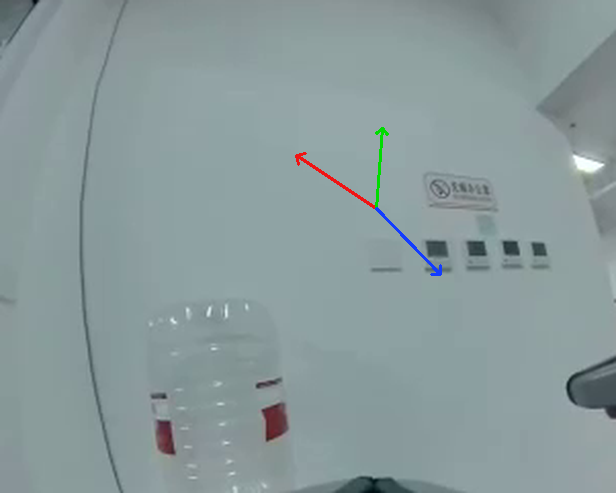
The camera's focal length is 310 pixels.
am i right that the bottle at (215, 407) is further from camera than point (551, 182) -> no
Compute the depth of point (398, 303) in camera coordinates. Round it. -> about 78 cm
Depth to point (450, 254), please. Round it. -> about 85 cm
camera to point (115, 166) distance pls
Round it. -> about 86 cm
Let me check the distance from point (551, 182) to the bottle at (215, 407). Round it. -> about 135 cm
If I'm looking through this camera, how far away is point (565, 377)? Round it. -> about 74 cm
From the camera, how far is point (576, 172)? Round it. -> about 108 cm
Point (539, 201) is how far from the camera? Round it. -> about 98 cm
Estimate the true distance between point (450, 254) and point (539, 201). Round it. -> about 49 cm
